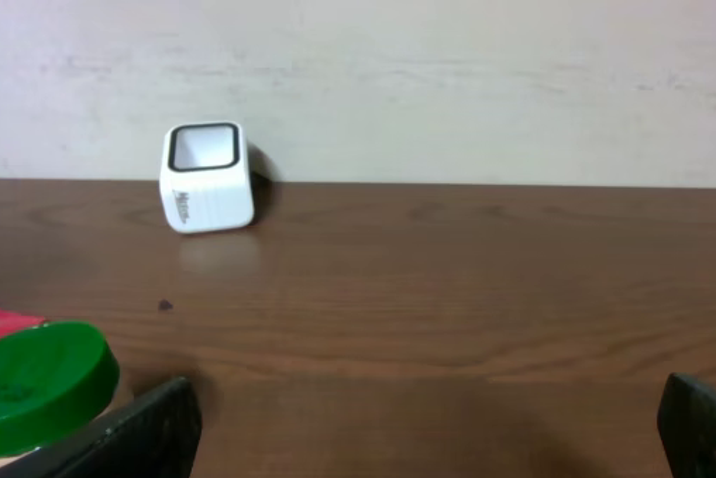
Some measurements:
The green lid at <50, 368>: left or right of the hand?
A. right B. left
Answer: B
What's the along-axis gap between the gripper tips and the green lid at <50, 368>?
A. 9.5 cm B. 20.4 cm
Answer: A
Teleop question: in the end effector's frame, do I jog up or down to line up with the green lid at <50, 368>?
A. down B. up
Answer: A
